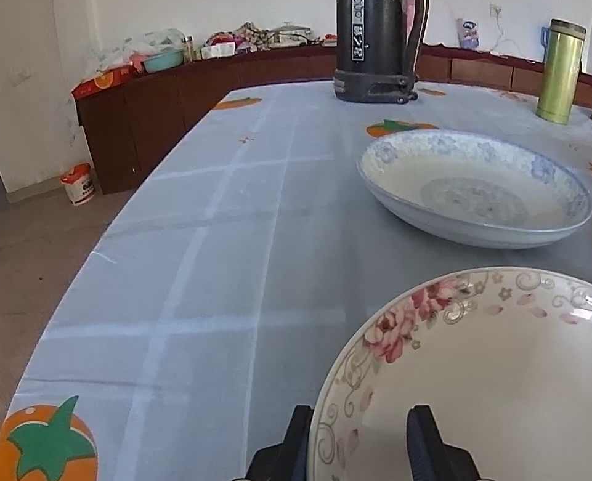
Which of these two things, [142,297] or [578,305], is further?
[142,297]

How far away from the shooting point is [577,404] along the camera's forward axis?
4.51 inches

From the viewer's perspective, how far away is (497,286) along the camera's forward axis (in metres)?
0.146

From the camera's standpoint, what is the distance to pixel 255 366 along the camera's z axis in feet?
0.538

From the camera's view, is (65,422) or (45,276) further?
(45,276)

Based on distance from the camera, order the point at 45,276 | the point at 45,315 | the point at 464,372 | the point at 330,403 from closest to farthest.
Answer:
the point at 330,403 → the point at 464,372 → the point at 45,315 → the point at 45,276

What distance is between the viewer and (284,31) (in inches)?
85.52

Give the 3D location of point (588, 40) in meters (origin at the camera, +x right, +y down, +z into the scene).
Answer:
(2.048, -1.697, 1.951)

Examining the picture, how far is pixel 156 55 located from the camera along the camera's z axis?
2192 mm

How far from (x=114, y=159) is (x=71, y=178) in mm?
459

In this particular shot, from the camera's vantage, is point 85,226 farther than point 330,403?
Yes

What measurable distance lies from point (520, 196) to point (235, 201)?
0.229 meters

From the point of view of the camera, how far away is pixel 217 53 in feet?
7.215

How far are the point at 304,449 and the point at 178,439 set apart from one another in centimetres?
7.6

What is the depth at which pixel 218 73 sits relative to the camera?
6.958ft

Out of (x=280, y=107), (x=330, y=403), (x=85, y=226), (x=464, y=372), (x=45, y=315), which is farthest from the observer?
(x=85, y=226)

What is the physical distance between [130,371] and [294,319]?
89mm

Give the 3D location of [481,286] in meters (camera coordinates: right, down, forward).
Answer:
(0.078, 0.017, 0.147)

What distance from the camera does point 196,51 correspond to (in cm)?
222.4

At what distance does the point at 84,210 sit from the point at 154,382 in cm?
275.7

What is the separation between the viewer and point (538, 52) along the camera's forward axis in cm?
209.1

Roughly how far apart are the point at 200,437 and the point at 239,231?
153 mm

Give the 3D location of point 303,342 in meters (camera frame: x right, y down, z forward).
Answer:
(0.003, 0.047, 0.173)
